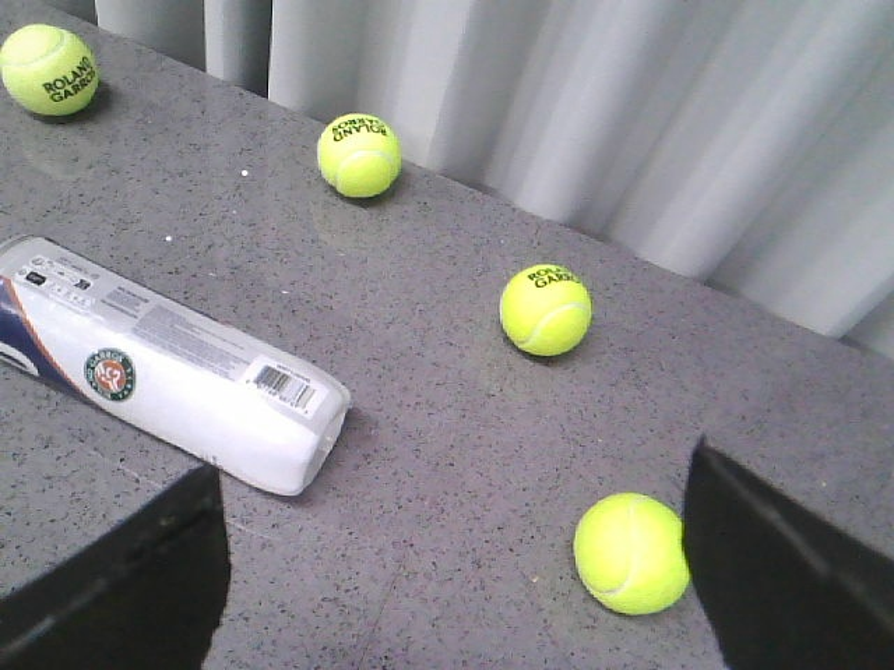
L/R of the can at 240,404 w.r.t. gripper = left
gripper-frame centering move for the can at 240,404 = 113 mm left / 102 mm down
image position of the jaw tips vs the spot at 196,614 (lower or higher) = higher
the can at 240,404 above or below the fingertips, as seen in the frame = above
